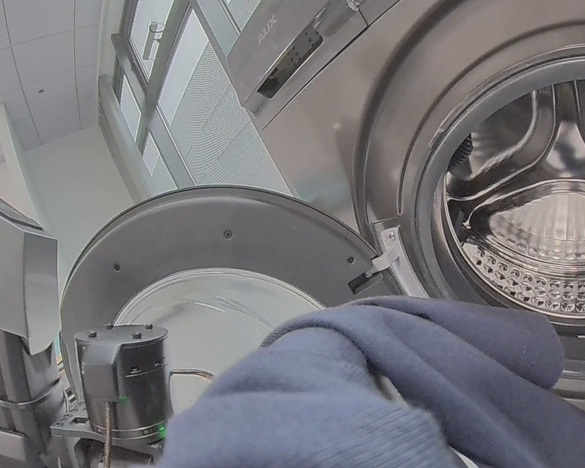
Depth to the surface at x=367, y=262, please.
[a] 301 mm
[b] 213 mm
[a]
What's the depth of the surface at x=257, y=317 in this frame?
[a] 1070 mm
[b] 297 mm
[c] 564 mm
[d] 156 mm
[b]
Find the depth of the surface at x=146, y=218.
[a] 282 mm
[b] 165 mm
[a]
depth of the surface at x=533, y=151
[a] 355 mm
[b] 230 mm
[a]
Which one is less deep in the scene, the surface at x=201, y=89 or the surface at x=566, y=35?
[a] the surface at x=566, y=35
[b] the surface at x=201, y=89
[a]
